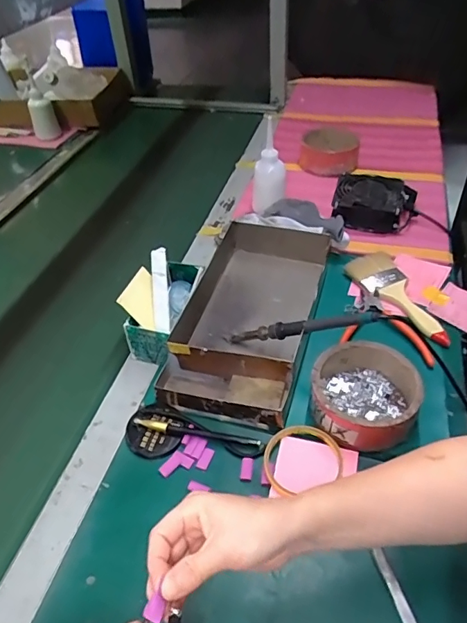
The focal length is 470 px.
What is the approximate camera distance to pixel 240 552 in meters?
0.302

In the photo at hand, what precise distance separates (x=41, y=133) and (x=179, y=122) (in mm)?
354

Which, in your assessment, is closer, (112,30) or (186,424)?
(186,424)

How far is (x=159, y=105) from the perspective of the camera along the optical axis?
4.223 ft

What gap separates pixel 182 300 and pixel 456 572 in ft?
1.468

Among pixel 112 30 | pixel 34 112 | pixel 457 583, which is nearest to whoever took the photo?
pixel 457 583

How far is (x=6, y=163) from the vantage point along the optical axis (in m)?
1.245

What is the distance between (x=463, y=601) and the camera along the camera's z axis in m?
0.422

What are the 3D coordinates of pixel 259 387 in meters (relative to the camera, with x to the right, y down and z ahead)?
(0.031, 0.090, 0.558)

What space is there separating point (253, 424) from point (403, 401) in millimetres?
186

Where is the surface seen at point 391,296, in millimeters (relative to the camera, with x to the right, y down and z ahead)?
(233, -22, 695)

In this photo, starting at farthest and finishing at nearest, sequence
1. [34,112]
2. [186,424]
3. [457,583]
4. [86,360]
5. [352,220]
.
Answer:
[34,112], [352,220], [86,360], [186,424], [457,583]

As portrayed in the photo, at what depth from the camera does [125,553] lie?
0.468 metres

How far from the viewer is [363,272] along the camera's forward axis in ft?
2.420

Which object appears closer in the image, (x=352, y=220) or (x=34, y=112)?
(x=352, y=220)

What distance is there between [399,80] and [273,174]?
2.788 feet

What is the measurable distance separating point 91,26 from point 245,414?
1.187 meters

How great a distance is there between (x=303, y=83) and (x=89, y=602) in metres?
1.369

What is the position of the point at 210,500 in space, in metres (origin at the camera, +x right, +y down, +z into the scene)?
(-0.016, 0.130, 0.325)

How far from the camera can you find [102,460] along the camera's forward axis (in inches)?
21.13

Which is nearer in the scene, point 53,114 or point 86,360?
point 86,360

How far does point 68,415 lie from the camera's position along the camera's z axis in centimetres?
70.9

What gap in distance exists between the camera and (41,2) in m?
0.392
